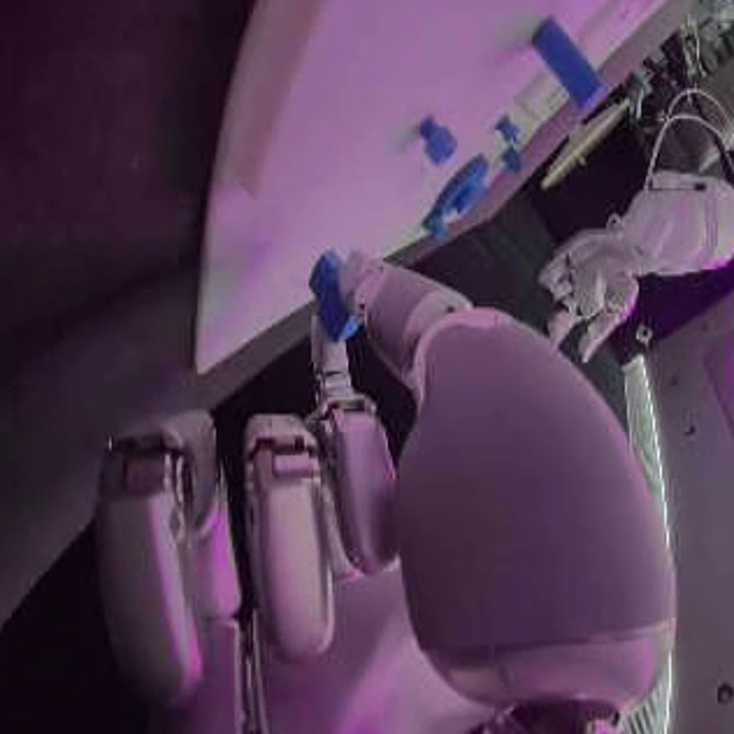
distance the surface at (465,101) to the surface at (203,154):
12 centimeters
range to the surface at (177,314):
13 centimeters
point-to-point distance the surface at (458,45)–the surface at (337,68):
5 centimeters
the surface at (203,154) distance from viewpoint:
8 centimeters
